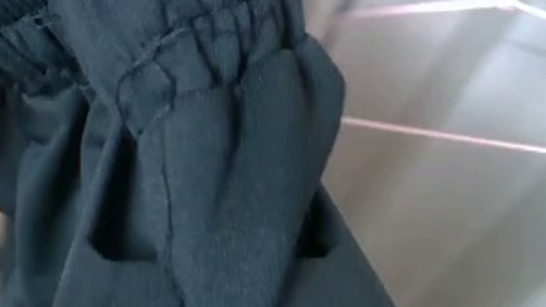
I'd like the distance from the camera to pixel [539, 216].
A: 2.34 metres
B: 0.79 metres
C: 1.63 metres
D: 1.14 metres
B
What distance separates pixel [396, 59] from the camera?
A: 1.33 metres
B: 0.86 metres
B
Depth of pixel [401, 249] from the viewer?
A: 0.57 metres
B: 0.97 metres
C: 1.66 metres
B
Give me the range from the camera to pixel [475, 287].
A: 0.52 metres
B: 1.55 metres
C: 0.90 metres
C
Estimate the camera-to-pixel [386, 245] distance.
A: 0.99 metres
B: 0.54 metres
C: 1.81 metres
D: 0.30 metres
A
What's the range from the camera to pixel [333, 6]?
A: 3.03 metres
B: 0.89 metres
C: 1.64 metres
B
